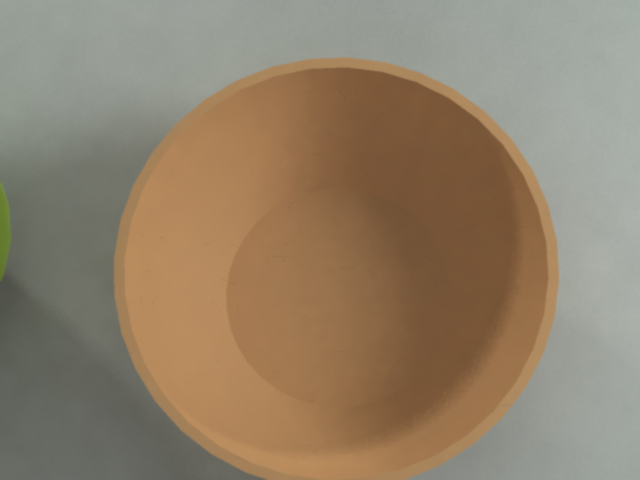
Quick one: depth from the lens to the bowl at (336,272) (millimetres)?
Approximately 659 millimeters.

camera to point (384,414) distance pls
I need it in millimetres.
Approximately 644 millimeters.

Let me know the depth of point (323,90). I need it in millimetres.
Approximately 647 millimeters.

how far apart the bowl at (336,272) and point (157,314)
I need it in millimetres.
Approximately 56 millimeters.

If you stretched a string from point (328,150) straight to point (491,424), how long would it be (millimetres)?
Approximately 101 millimeters.

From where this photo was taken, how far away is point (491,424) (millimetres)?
Approximately 612 millimeters.

